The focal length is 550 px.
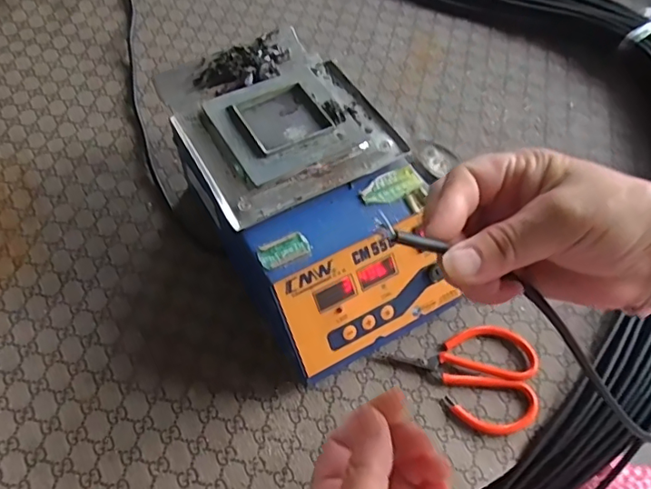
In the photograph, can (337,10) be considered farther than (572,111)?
Yes

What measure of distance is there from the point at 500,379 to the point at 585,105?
1.043 feet

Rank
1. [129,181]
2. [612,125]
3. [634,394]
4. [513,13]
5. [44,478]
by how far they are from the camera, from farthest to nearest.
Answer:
1. [513,13]
2. [612,125]
3. [129,181]
4. [634,394]
5. [44,478]

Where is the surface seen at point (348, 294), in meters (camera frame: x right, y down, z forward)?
(0.016, 0.035, 0.384)

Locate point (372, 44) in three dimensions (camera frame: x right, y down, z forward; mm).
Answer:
(52, -220, 600)

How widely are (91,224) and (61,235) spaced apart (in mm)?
26

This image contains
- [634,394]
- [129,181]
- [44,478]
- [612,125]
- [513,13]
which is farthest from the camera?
[513,13]

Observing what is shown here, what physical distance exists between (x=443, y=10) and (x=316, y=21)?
0.487ft

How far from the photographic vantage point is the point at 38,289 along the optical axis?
0.443m

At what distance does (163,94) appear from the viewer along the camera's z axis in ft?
1.441

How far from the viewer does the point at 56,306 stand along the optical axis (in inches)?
17.18

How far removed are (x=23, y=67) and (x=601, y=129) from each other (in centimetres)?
59.4

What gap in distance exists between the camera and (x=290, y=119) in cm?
41.0

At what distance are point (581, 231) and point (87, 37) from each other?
554 millimetres

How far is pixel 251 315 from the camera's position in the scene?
1.407 feet

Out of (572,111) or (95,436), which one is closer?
(95,436)

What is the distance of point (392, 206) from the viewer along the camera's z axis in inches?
15.44

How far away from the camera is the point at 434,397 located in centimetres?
41.0

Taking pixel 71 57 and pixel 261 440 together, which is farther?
pixel 71 57

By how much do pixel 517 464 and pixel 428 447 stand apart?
154 millimetres

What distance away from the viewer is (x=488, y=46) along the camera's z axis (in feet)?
1.980

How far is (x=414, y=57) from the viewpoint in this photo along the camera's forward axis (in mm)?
592

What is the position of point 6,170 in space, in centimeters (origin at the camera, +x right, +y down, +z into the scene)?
(-29.2, -6.8, 50.0)
